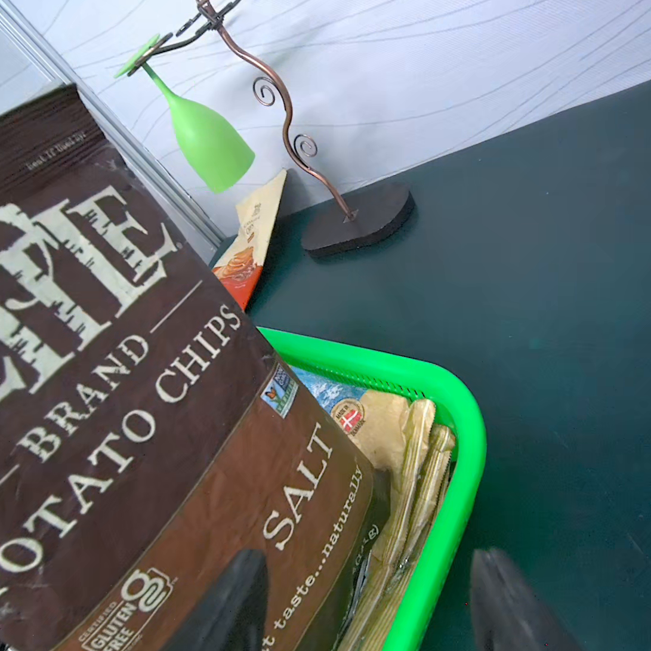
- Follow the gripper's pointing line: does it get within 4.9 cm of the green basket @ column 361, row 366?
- no
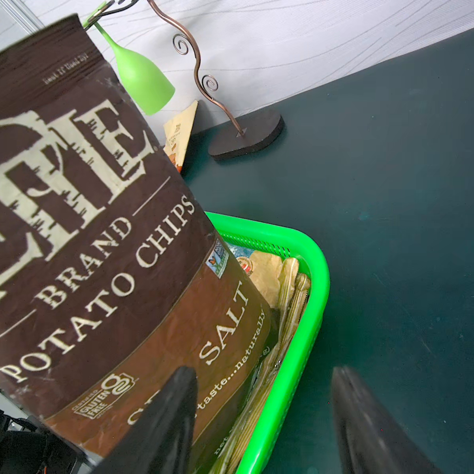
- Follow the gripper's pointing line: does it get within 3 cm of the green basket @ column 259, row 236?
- no
